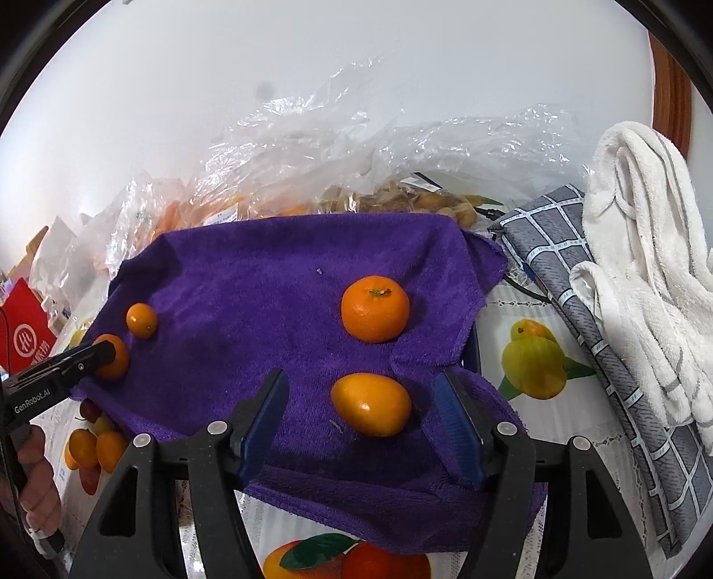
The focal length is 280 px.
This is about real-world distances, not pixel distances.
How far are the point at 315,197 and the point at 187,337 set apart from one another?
171 millimetres

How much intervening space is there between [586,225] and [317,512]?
27.8 centimetres

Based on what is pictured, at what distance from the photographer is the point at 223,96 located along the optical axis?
0.249 metres

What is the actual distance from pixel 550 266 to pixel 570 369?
0.075 meters

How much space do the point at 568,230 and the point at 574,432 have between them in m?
0.163

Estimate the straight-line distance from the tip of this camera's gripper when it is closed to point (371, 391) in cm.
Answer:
0.8

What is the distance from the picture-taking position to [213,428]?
0.069 metres

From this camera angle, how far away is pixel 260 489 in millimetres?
88

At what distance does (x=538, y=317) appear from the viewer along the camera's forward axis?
0.584ft

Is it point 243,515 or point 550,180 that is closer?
point 243,515

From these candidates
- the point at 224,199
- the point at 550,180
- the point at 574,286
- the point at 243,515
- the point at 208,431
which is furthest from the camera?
the point at 224,199

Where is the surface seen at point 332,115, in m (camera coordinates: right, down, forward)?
(-0.030, -0.188, 0.227)

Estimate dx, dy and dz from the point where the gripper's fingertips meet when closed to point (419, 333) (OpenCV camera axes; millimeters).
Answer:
(34, -18, 35)

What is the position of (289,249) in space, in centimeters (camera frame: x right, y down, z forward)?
(-6.6, -5.0, 24.3)

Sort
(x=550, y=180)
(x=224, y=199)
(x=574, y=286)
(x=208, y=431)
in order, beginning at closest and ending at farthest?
1. (x=208, y=431)
2. (x=574, y=286)
3. (x=550, y=180)
4. (x=224, y=199)

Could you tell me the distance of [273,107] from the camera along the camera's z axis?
23.8 cm

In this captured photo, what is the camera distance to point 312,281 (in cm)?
21.8

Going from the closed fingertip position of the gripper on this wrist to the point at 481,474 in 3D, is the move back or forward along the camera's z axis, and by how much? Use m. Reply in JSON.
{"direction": "back", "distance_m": 0.071}

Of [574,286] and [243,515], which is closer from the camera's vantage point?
[243,515]

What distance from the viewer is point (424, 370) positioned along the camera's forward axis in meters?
0.148

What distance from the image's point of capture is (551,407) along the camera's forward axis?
12.9 cm

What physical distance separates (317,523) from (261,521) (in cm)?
3.1

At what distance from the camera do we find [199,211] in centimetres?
26.7

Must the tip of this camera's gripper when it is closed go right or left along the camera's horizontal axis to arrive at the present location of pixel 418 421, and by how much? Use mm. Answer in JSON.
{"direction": "right", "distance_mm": 29}

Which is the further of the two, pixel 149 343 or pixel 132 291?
pixel 132 291

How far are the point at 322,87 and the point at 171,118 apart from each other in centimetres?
25.9

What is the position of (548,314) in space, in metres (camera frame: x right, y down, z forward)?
(0.144, 0.008, 0.178)
